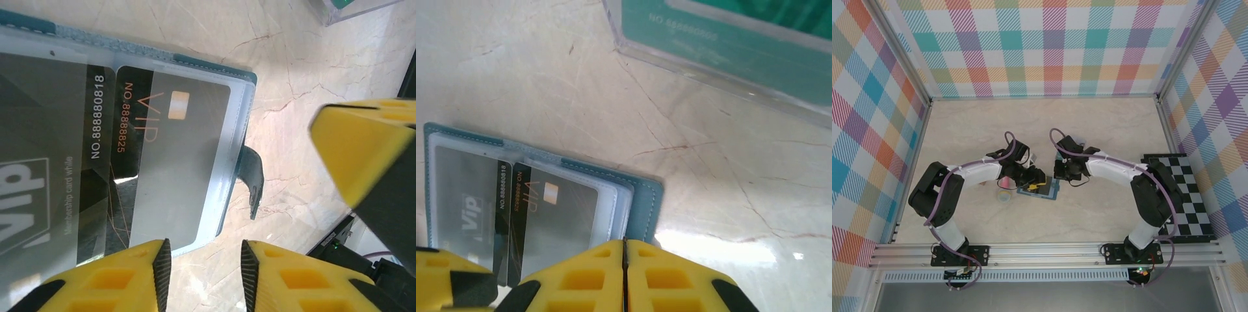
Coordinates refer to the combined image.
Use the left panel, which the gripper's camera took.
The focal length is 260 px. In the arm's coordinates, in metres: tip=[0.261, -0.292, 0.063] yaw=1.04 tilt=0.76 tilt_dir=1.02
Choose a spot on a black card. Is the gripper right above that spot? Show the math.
Black card: at (45, 188)
Where the gripper would land: (155, 211)
Error right in the picture ≈ -0.037 m
Error up in the picture ≈ 0.029 m
Picture right, in the arm's axes = (cos(yaw), sin(yaw)) = (cos(1.04), sin(1.04)) = (0.506, 0.862)
Picture up, in the arm's axes = (-sin(yaw), cos(yaw)) = (-0.862, 0.506)
Move = error right × picture right + error up × picture up = -0.037 × (0.506, 0.862) + 0.029 × (-0.862, 0.506) = (-0.044, -0.017) m
Target = tip + move = (0.261, -0.292) + (-0.044, -0.017) = (0.217, -0.309) m
Length of the move = √((-0.044)² + (-0.017)²) = 0.047 m
Lined up (within 0.02 m)? 0.047 ≥ 0.02, so no
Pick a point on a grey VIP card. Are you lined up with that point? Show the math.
Grey VIP card: at (175, 162)
Where the gripper would land: (155, 211)
Error right in the picture ≈ 0.012 m
Error up in the picture ≈ 0.021 m
Picture right, in the arm's axes = (cos(yaw), sin(yaw)) = (cos(1.04), sin(1.04)) = (0.506, 0.862)
Picture up, in the arm's axes = (-sin(yaw), cos(yaw)) = (-0.862, 0.506)
Move = error right × picture right + error up × picture up = 0.012 × (0.506, 0.862) + 0.021 × (-0.862, 0.506) = (-0.012, 0.021) m
Target = tip + move = (0.261, -0.292) + (-0.012, 0.021) = (0.249, -0.271) m
Length of the move = √((-0.012)² + 0.021²) = 0.024 m
Lined up (within 0.02 m)? 0.024 ≥ 0.02, so no
